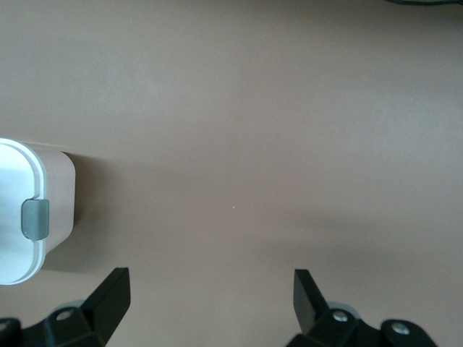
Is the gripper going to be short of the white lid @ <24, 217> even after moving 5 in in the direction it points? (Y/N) Y
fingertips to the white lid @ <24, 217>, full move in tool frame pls 30.8 cm to the left, 3.6 cm down, 26.4 cm forward
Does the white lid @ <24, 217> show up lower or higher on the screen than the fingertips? higher
